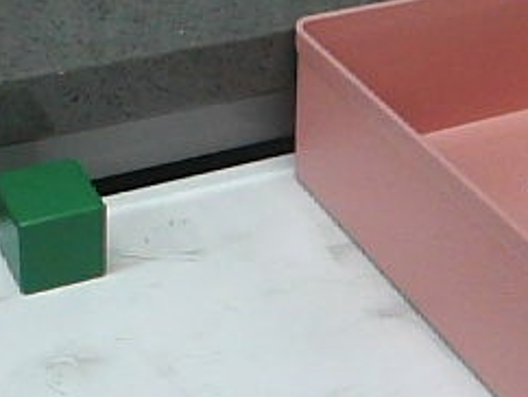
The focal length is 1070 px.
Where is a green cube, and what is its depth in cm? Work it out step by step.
Position in the image: (51, 217)
Edges: (37, 164), (64, 283)
Size in pixels = √((64 - 37)² + (283 - 164)²) = 122 px
Actual size ≈ 6.6 cm
Distance from the camera = focal length × actual size / size in pixels = 1070 × 6.6 / 122 = 57.9 cm
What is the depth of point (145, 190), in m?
0.65
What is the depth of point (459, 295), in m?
0.53
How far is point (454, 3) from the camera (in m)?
0.65
